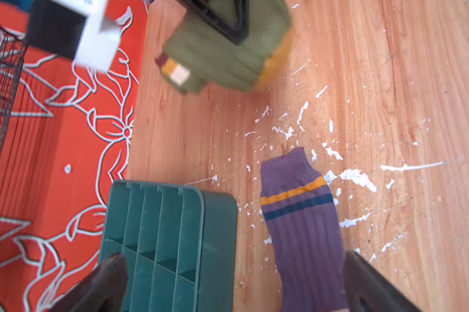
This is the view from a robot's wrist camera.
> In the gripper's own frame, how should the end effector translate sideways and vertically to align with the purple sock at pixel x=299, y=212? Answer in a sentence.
It's 88 mm to the right and 121 mm down in the gripper's frame.
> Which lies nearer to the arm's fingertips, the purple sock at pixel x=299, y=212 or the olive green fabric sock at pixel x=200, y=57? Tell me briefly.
The nearer one: the olive green fabric sock.
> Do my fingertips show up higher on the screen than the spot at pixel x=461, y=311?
Yes.
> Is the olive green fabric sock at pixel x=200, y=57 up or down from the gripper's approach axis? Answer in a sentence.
Move the gripper up.
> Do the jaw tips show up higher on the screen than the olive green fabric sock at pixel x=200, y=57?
No.
